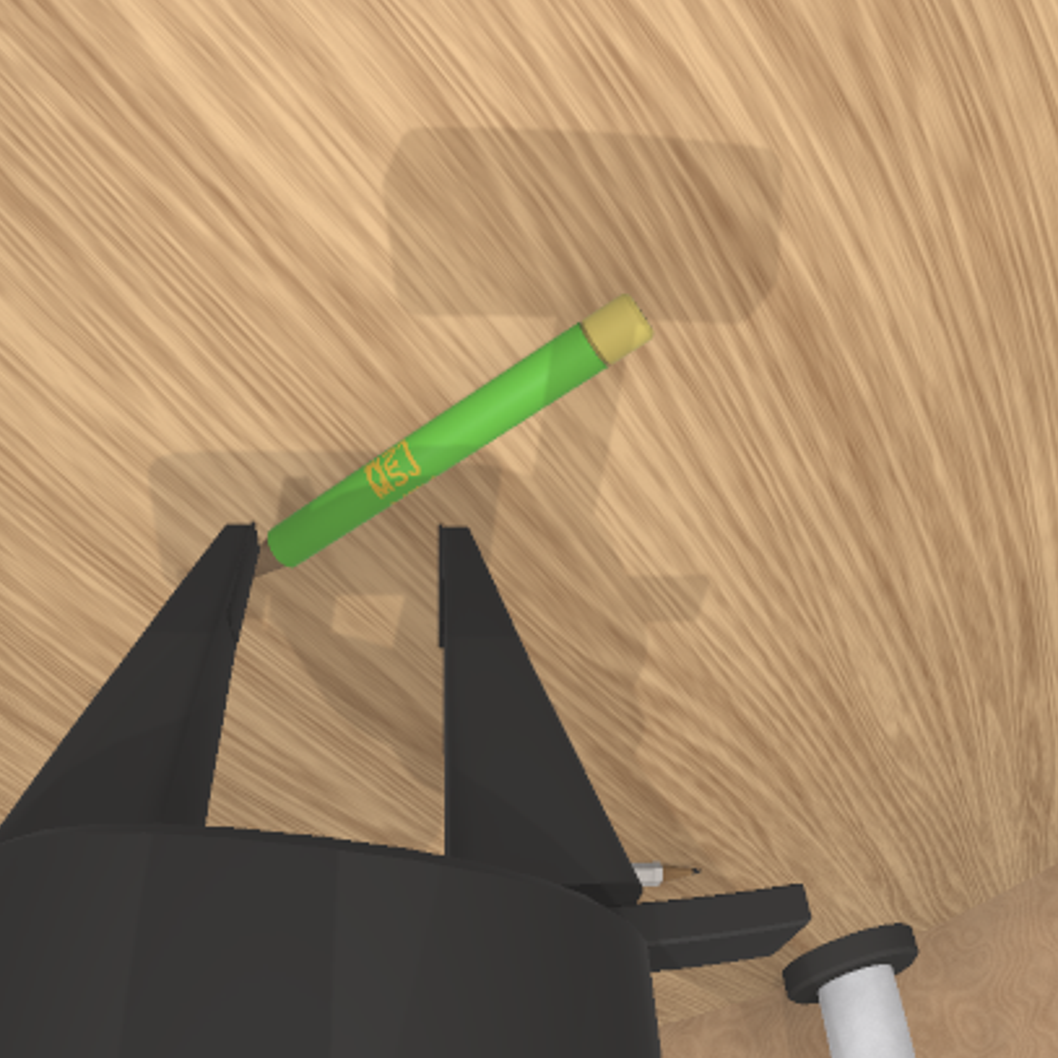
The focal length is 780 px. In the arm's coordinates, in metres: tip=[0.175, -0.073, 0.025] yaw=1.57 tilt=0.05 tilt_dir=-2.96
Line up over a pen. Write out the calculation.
Pen: pixel (458, 432)
Where the gripper would land: (360, 448)
Error right in the image ≈ 0.021 m
Error up in the image ≈ 0.011 m
Image right, in the arm's axes = (cos(yaw), sin(yaw)) = (cos(1.57), sin(1.57)) = (0.001, 1.000)
Image up, in the arm's axes = (-sin(yaw), cos(yaw)) = (-1.000, 0.001)
Move = error right × image right + error up × image up = 0.021 × (0.001, 1.000) + 0.011 × (-1.000, 0.001) = (-0.011, 0.021) m
New position = tip + move = (0.175, -0.073) + (-0.011, 0.021) = (0.164, -0.052) m
Distance to move = √((-0.011)² + 0.021²) = 0.024 m
Lined up already (within 0.02 m)? 0.024 ≥ 0.02, so no
